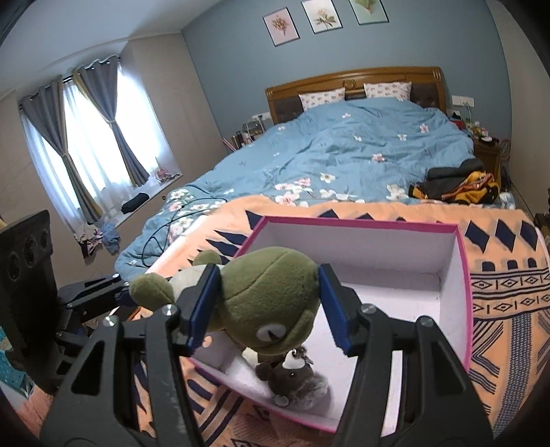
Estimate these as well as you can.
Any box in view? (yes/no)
Yes.
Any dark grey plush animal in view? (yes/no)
Yes.
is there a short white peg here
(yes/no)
No.
